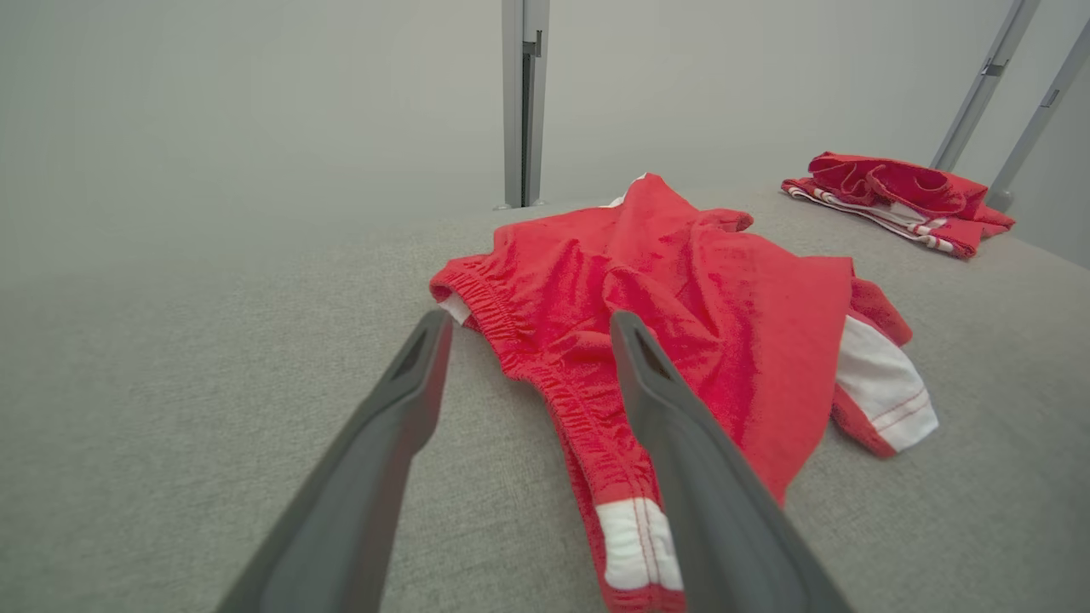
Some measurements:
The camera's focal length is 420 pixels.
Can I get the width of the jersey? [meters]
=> I'd say 0.062 m.
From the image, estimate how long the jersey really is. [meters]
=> Somewhere around 0.209 m.
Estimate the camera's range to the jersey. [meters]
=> Estimated at 0.391 m.
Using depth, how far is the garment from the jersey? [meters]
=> Approximately 0.317 m.
